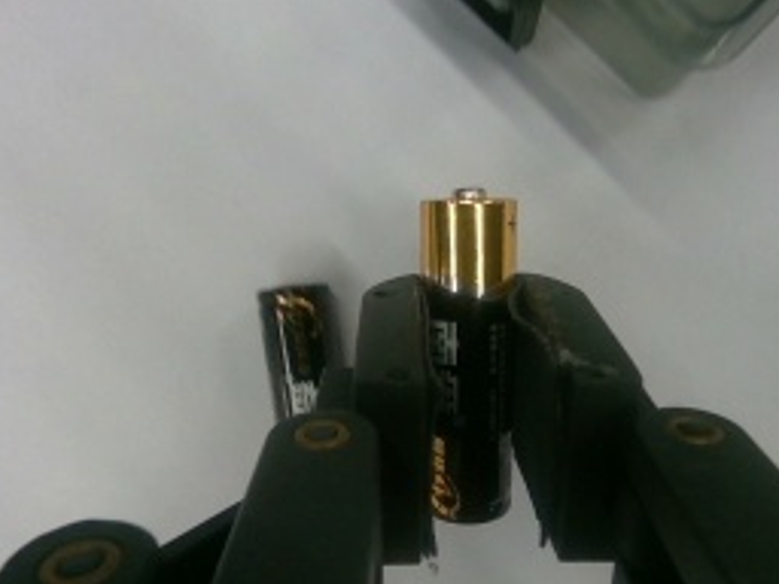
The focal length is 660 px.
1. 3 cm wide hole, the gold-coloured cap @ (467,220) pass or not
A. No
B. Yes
B. Yes
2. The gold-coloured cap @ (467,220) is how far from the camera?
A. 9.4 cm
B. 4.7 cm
A. 9.4 cm
